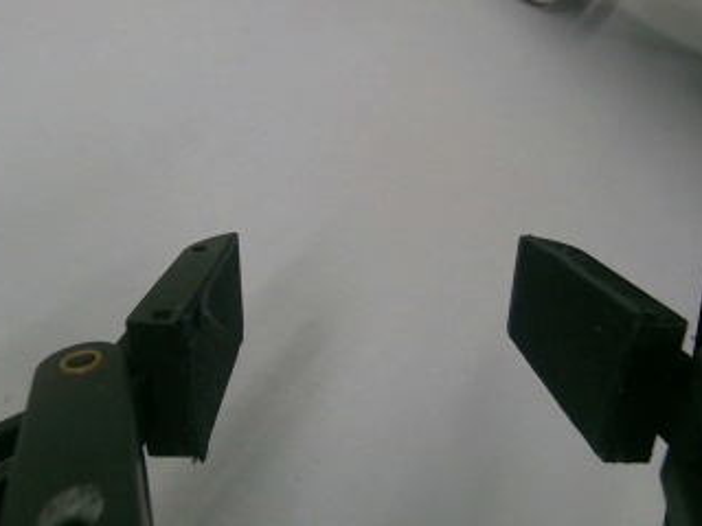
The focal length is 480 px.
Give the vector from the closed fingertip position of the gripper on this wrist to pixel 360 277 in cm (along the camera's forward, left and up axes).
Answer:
(6.4, 0.1, 0.1)

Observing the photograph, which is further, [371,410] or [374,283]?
[374,283]

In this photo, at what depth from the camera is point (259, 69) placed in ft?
0.714

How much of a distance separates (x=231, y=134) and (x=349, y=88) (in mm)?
68

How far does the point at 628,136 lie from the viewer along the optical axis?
27.5 centimetres

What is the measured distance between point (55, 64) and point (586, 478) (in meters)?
0.251

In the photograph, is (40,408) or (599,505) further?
(599,505)

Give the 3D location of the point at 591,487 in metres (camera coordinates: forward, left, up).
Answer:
(0.161, -0.080, -0.075)

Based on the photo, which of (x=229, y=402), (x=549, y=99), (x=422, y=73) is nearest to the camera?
(x=229, y=402)

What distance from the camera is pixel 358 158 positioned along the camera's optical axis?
0.207 metres

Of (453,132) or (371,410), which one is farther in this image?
(453,132)

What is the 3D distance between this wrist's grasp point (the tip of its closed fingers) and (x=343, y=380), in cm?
5.3

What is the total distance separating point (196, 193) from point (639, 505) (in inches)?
7.39

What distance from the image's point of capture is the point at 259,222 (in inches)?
6.92

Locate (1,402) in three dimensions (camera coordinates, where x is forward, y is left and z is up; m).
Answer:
(0.122, 0.094, -0.037)

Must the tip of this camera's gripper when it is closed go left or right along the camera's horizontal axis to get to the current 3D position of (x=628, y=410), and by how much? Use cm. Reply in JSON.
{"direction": "right", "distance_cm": 3.9}

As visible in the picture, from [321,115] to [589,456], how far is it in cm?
17.1

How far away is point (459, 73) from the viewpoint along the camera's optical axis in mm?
261

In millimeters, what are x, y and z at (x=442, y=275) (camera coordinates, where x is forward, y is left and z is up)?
(188, -35, -5)

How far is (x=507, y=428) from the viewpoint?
163 mm

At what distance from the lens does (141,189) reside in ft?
0.550

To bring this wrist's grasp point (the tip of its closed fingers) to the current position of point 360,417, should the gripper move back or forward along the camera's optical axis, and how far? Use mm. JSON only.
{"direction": "forward", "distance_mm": 37}

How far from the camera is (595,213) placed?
234mm

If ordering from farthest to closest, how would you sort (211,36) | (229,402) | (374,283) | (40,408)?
(211,36), (374,283), (229,402), (40,408)

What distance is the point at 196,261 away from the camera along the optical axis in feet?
0.288

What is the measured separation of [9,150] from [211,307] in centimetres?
13.3

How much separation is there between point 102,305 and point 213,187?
6.0 centimetres
